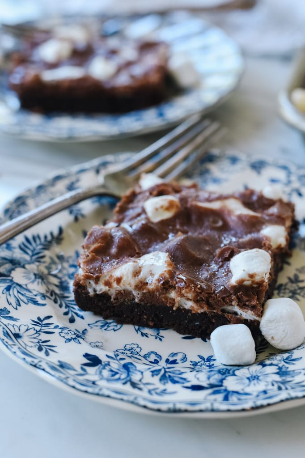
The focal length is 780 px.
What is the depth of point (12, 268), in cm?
26.2
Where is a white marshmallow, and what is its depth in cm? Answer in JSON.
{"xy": [133, 274], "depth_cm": 24.5}
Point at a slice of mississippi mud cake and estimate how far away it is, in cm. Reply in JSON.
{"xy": [186, 258], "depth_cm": 24.8}
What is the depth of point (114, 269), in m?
0.25
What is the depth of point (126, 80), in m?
0.39
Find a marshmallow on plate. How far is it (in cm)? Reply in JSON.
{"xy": [233, 345], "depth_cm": 23.0}
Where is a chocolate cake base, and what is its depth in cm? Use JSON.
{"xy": [159, 316], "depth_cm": 24.9}
